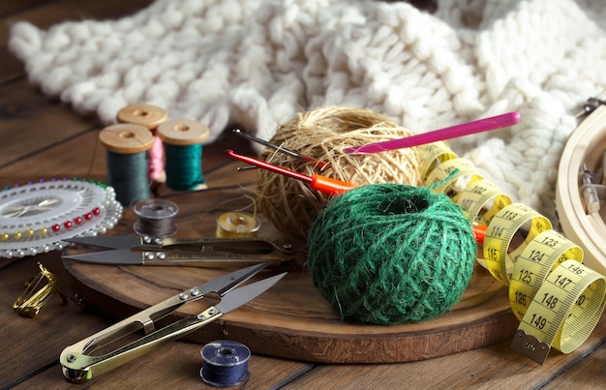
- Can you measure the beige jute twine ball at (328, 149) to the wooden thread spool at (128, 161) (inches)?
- approx 4.6 inches
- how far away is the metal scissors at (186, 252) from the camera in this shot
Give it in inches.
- Estimated at 25.0 inches.
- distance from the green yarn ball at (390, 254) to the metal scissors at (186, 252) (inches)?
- Around 4.5 inches, point to point.
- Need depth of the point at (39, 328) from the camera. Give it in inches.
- The camera is 23.8 inches from the point at (39, 328).
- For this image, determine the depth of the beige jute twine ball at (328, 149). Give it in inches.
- 24.6 inches.
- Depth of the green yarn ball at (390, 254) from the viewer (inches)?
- 22.4 inches or so.
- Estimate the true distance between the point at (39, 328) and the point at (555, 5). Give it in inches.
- Around 14.7 inches, point to point.
